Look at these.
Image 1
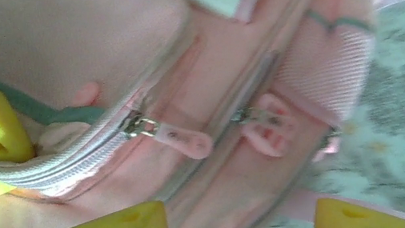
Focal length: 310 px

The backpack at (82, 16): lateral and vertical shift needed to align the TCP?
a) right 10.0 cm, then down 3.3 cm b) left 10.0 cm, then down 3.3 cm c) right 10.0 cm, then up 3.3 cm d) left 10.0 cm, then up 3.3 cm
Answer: d) left 10.0 cm, then up 3.3 cm
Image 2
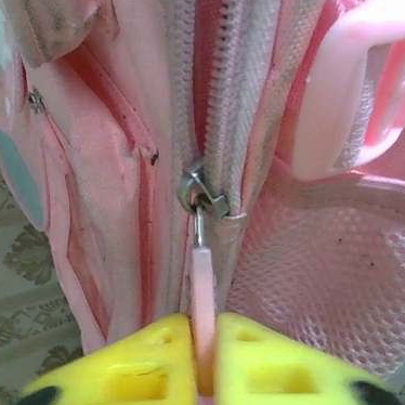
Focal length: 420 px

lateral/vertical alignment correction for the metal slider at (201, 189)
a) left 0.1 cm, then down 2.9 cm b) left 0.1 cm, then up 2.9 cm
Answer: b) left 0.1 cm, then up 2.9 cm
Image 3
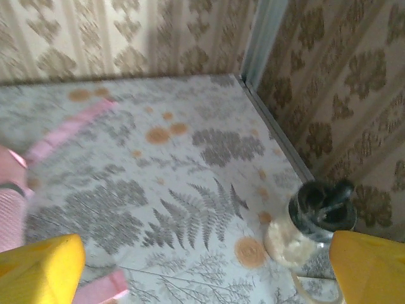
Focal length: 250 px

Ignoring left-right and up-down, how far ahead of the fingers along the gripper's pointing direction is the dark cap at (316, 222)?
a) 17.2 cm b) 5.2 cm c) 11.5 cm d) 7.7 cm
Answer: c) 11.5 cm
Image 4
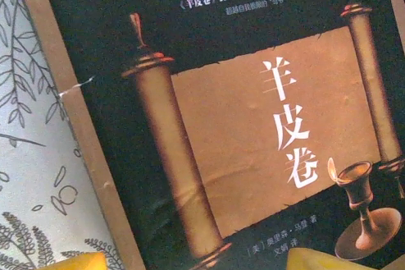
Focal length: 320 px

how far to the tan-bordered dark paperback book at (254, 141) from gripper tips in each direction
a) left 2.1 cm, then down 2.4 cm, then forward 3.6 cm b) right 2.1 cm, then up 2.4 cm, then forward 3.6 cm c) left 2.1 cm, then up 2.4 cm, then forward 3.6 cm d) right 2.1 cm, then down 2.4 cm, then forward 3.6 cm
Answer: b) right 2.1 cm, then up 2.4 cm, then forward 3.6 cm
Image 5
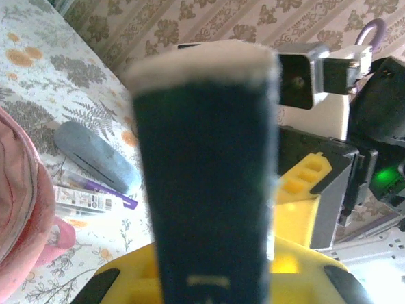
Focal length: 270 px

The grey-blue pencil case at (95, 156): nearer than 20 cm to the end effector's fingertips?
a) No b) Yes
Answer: a) No
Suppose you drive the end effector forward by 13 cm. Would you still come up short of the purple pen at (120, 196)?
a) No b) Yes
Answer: b) Yes
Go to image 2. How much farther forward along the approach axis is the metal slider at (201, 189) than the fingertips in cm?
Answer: 1.7 cm.
